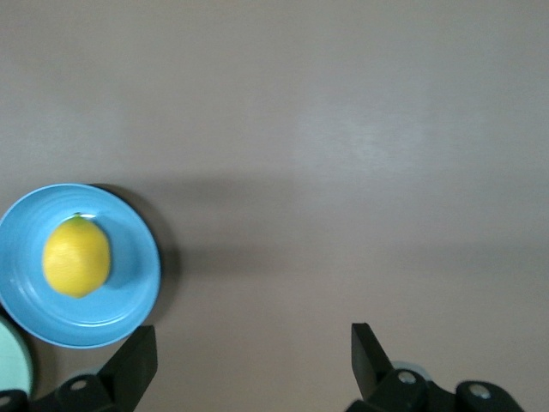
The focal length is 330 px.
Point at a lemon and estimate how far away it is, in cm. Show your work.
Position in the image: (75, 256)
Edges: (51, 233), (102, 284)
Span in pixels = sqrt((102 - 51)**2 + (284 - 233)**2) = 72 px
Physical span ~ 7.5 cm
Distance from the camera = focal length * physical span / span in pixels = 330 * 7.5 / 72 = 34.4 cm
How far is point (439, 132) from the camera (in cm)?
37.3
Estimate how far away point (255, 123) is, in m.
0.38
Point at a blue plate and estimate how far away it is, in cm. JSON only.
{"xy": [133, 296], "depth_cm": 39.6}
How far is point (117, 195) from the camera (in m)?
0.39
